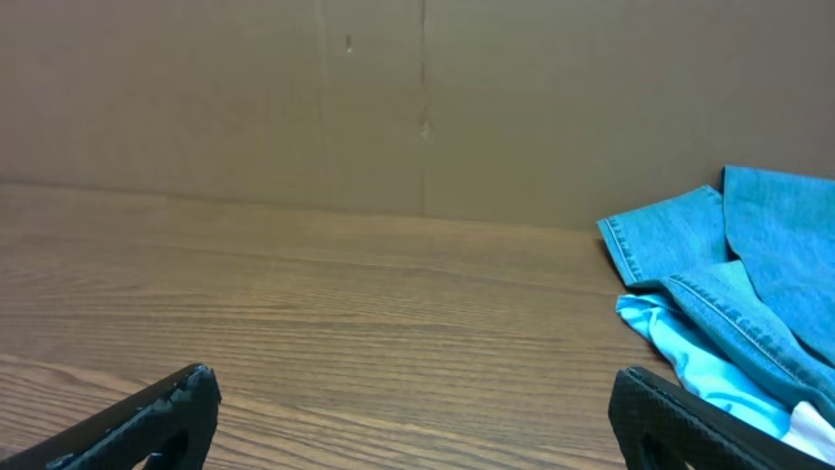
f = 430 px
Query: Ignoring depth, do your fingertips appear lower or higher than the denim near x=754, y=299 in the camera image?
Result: lower
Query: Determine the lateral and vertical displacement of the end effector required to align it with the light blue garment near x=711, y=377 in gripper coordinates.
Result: right 233 mm, down 169 mm
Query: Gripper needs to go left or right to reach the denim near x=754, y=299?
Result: right
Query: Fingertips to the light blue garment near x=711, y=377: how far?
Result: approximately 342 mm
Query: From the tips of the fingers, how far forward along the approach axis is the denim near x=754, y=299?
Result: approximately 239 mm
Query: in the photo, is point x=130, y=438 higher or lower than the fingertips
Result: lower
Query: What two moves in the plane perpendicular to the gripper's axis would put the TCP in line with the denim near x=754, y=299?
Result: right 295 mm, down 133 mm
